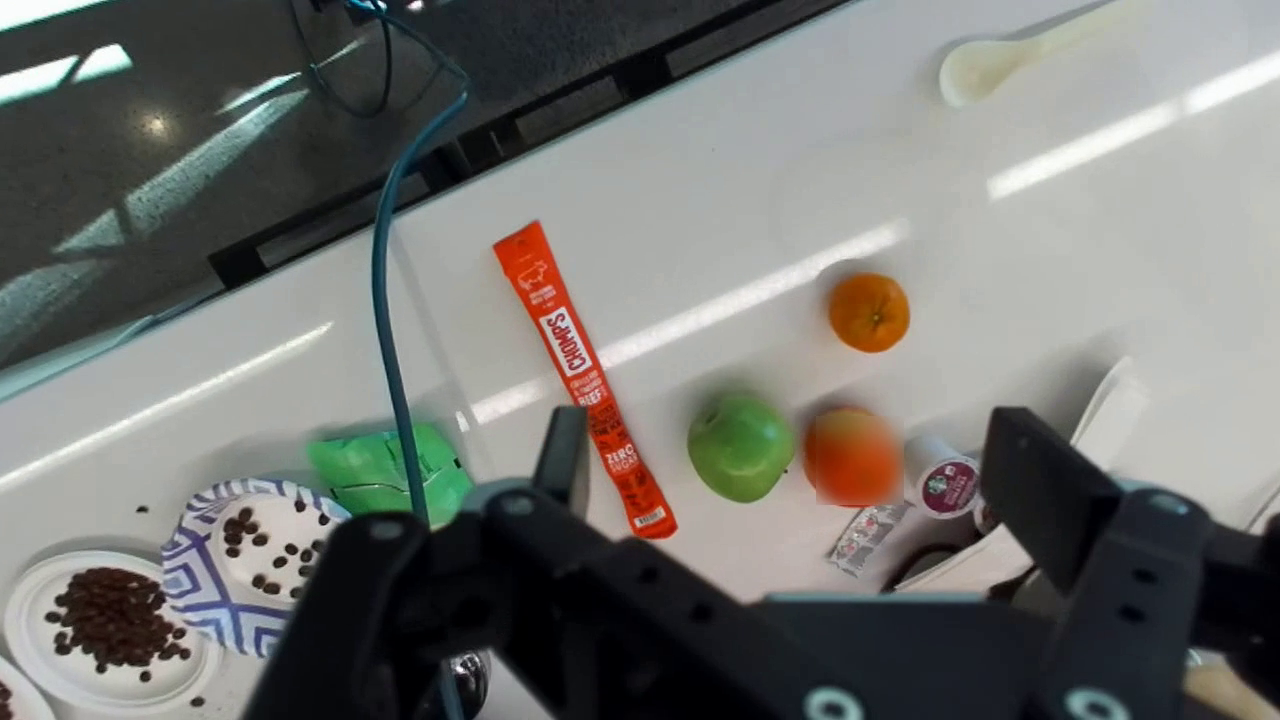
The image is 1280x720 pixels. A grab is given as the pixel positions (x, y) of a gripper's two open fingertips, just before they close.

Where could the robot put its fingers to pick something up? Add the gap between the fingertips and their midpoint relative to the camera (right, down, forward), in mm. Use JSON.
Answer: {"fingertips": [[827, 345], [900, 266]], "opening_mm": 71, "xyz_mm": [147, -38, 498]}

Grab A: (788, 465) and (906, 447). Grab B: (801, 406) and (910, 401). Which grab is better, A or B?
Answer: A

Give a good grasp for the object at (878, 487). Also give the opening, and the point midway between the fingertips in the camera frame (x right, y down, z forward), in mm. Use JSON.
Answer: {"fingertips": [[795, 485], [899, 419]], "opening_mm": 87, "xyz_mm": [143, 64, 523]}

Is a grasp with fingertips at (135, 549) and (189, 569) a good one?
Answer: No

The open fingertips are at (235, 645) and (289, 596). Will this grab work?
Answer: No

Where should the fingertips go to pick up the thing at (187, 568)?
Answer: [[177, 503], [230, 527]]

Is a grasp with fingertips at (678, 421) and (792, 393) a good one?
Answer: No

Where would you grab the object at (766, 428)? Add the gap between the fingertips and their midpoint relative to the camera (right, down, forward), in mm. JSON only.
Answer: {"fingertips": [[678, 464], [799, 416]], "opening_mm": 90, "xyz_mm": [64, 54, 506]}

